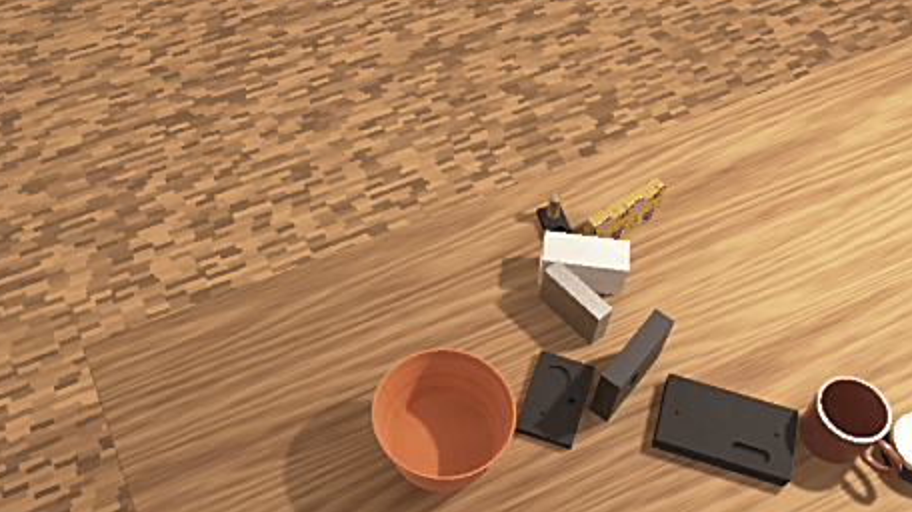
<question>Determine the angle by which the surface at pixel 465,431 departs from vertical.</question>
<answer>About 90 deg</answer>
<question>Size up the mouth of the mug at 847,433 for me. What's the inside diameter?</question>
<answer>About 7.6 cm</answer>
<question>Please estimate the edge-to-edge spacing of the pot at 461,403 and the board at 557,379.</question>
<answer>About 2.2 cm</answer>
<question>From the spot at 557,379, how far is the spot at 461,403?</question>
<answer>About 12.4 cm</answer>
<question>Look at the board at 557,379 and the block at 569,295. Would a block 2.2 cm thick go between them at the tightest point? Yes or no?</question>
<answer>Yes</answer>
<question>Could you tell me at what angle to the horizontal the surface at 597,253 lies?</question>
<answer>About 0 deg</answer>
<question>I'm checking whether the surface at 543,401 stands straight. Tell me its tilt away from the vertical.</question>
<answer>About 89 deg</answer>
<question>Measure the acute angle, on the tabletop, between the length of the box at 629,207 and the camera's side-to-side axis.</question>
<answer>About 36 deg</answer>
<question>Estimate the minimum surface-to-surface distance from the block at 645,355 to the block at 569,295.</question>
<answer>About 4.4 cm</answer>
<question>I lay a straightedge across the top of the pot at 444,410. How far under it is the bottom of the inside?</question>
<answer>About 7.9 cm</answer>
